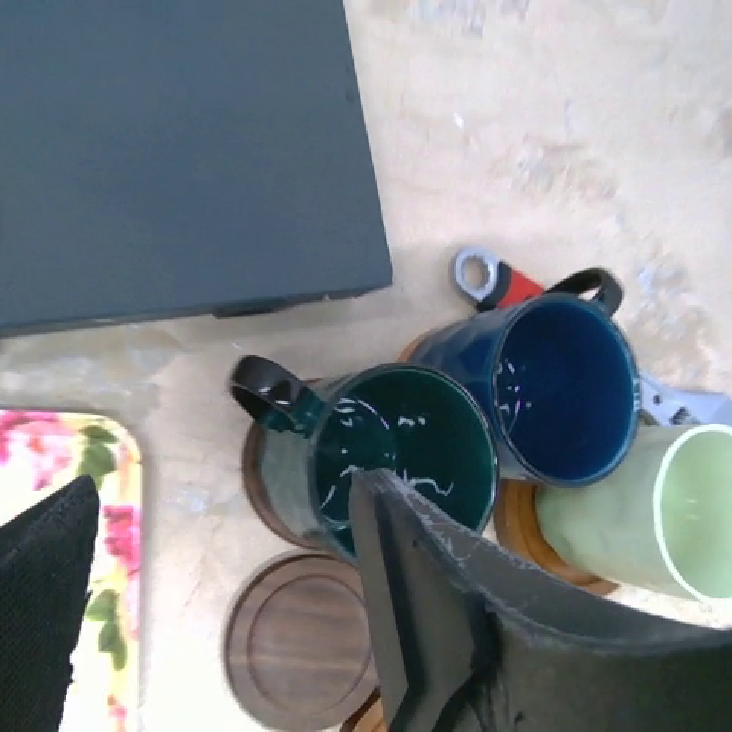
To get the pale green ceramic mug closer to the gripper, should someone slide it left or right in the camera image?
left
If someone wants the gripper to touch the pale green ceramic mug, which way, left or right, should they move it in the camera's view?
right
